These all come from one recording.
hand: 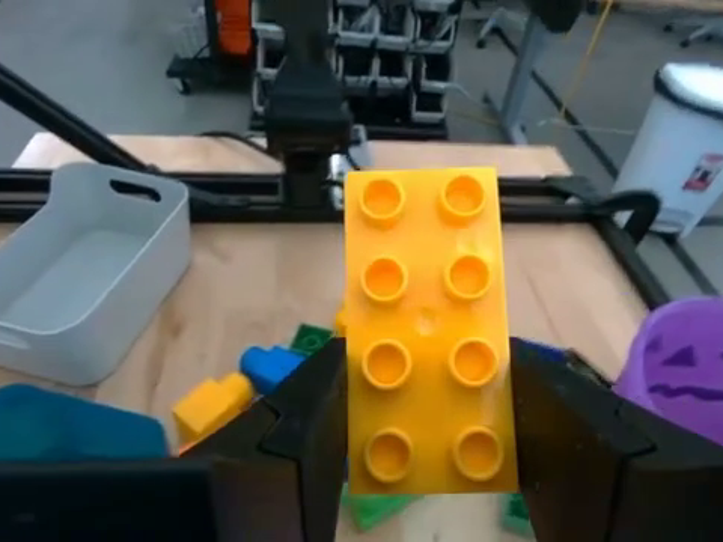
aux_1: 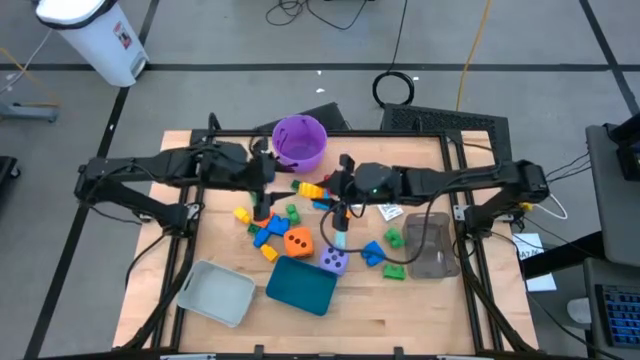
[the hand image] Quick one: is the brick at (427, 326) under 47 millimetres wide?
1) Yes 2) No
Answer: 1) Yes
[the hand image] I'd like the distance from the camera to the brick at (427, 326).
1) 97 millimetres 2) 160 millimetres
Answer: 1) 97 millimetres
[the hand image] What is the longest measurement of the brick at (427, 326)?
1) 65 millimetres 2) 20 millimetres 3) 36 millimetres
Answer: 1) 65 millimetres
